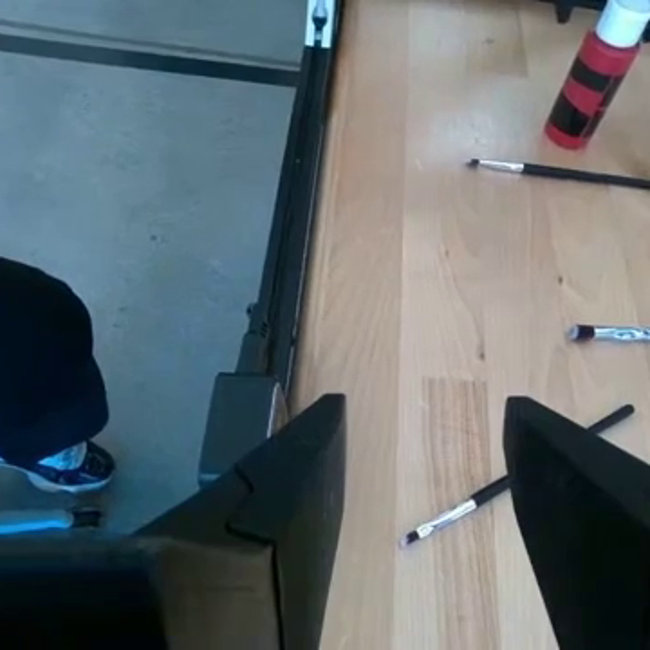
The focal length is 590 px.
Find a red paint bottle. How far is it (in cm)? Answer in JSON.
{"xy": [609, 47], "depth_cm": 34.6}
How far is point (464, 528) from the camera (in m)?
0.271
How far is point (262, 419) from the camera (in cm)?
22.7
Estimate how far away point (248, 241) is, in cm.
137.3
